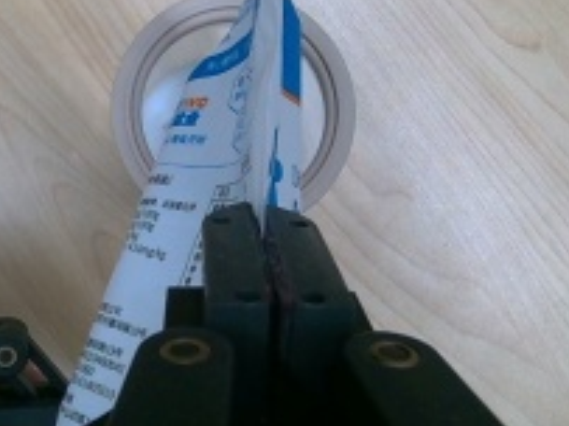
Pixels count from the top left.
Give me the depth of the pouch at (228, 180). In centimetres, please. -> 15.7
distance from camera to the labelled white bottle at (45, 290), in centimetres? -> Not in view
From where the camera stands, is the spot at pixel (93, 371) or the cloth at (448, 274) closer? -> Can't see any cloth
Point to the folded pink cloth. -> Folded pink cloth not visible
